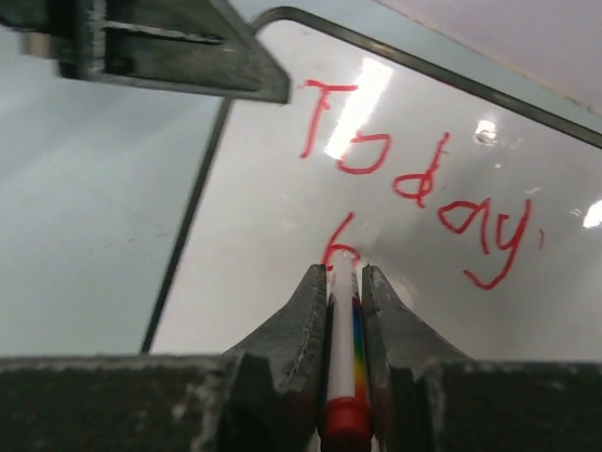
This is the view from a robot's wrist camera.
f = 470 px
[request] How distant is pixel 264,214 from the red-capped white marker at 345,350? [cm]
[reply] 13.9 centimeters
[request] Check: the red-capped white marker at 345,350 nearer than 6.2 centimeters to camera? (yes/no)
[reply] no
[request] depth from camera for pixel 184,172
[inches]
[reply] 15.0 inches
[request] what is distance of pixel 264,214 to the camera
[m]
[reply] 0.225 meters
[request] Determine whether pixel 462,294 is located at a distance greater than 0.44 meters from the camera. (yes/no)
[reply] no
